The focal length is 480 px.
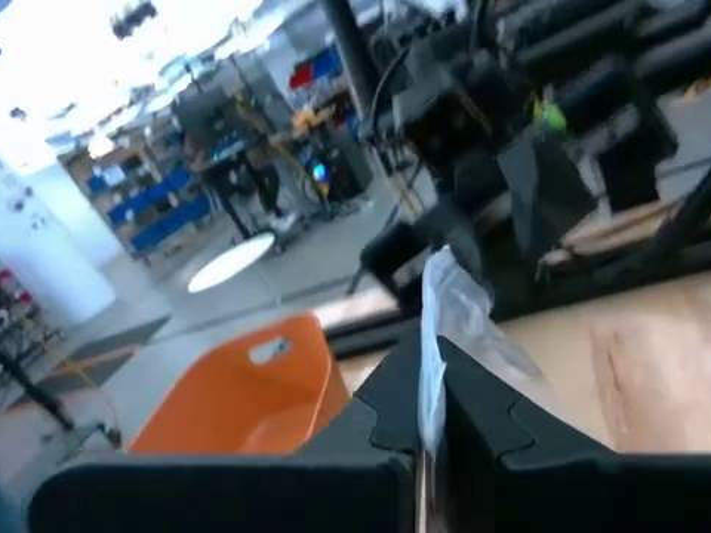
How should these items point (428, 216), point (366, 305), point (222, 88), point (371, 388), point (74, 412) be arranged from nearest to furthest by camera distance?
1. point (371, 388)
2. point (428, 216)
3. point (366, 305)
4. point (74, 412)
5. point (222, 88)

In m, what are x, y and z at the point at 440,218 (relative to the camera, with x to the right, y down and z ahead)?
(0.051, -0.029, 0.284)

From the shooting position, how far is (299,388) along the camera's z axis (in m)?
0.581

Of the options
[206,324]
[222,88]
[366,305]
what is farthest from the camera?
[222,88]

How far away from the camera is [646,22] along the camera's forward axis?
2.301 feet

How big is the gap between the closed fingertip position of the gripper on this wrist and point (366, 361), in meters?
0.524

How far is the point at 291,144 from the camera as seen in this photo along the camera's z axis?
463.7cm

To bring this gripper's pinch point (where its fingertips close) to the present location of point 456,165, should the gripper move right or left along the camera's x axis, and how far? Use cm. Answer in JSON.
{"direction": "right", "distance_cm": 4.9}

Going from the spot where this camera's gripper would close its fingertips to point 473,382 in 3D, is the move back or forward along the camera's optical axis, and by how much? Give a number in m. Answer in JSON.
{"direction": "back", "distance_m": 0.030}

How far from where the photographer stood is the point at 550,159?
251 millimetres

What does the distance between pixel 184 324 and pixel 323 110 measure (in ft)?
8.296

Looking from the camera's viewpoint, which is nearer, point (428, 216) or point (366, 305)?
point (428, 216)

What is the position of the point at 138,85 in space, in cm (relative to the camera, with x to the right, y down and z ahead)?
(-215.5, -180.6, 487.4)

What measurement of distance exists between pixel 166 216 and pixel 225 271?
3856mm

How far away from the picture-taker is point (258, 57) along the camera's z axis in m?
4.875

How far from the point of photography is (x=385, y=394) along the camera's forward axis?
0.242 feet

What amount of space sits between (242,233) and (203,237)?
1382 millimetres

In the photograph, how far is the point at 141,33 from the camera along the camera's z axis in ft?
15.388

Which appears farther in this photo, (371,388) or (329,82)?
(329,82)

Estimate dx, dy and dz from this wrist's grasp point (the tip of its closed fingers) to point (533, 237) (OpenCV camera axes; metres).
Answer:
(0.070, -0.034, 0.119)

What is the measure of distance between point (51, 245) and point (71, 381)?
5.717ft

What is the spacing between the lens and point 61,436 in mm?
2847

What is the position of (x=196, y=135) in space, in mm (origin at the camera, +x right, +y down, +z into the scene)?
(-1345, -1111, 4136)

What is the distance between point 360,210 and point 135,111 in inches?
102.23

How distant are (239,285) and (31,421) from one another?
170.5 cm

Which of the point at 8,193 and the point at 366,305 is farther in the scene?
the point at 8,193

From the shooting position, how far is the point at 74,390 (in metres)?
3.663
